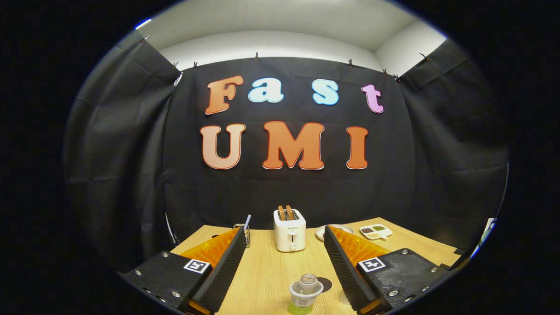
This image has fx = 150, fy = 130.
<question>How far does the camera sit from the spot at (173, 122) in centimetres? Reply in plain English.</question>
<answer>Roughly 81.9 centimetres from the viewpoint.</answer>
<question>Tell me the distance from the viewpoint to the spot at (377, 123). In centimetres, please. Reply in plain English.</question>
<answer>Around 91.6 centimetres.</answer>
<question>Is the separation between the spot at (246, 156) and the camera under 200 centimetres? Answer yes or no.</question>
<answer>Yes</answer>
